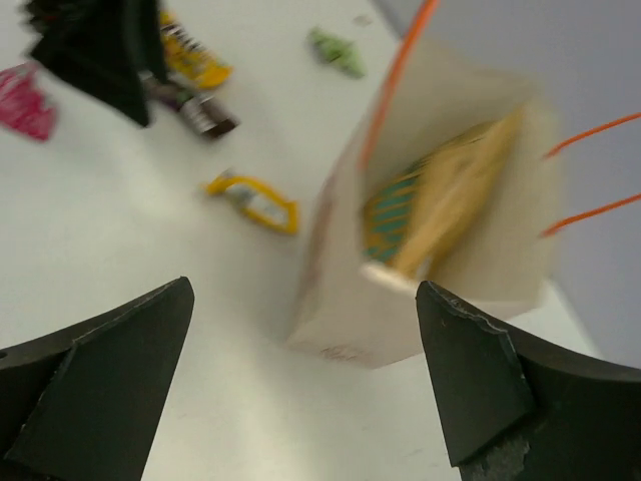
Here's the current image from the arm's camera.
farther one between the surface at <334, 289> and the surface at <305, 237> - The surface at <305, 237>.
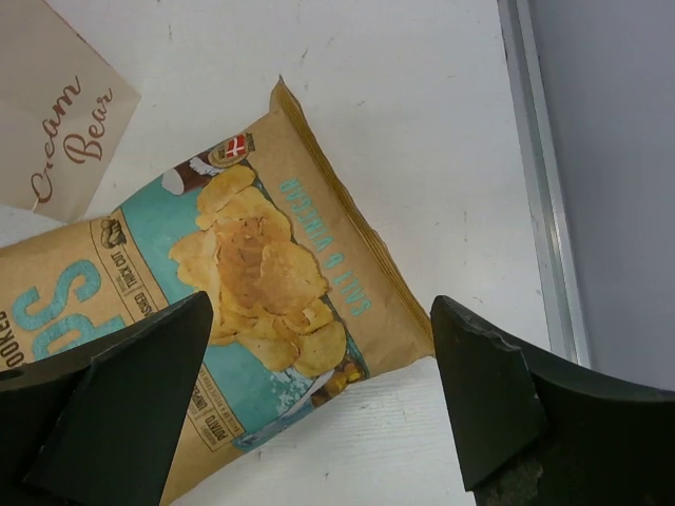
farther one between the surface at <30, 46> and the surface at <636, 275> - The surface at <636, 275>.
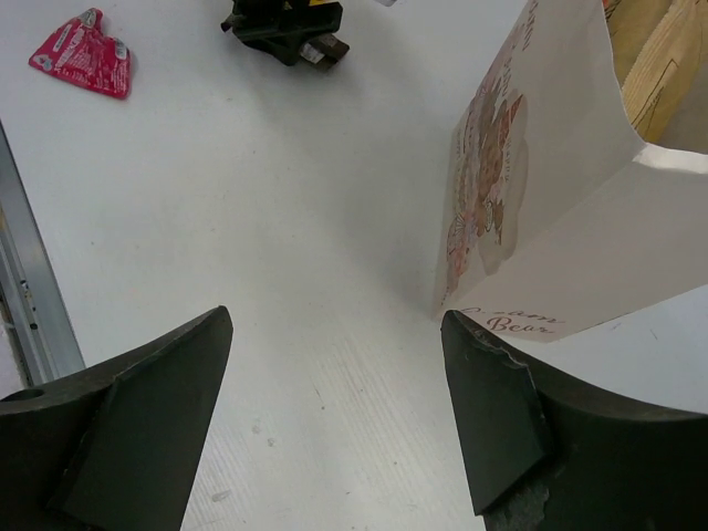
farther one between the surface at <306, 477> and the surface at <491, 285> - The surface at <306, 477>.
